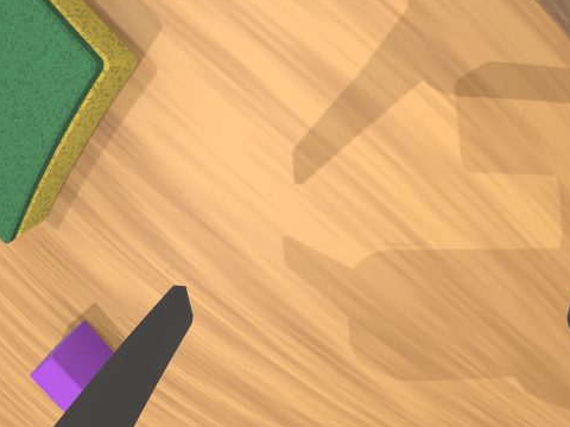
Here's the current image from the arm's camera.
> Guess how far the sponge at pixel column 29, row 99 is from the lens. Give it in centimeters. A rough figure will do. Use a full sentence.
In camera coordinates, the sponge at pixel column 29, row 99 has a depth of 13 centimeters.
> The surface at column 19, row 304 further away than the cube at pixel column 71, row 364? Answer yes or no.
yes
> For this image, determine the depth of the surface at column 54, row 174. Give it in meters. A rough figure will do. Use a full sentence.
Relative to the camera, the surface at column 54, row 174 sits at a depth of 0.15 meters.
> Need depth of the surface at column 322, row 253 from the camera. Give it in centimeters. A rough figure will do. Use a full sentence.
The surface at column 322, row 253 has a depth from the camera of 15 centimeters.
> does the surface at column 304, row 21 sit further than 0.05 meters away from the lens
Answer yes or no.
yes
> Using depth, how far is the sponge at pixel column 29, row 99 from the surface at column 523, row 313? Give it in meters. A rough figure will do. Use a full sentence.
The 3D distance between the sponge at pixel column 29, row 99 and the surface at column 523, row 313 comes to 0.20 meters.
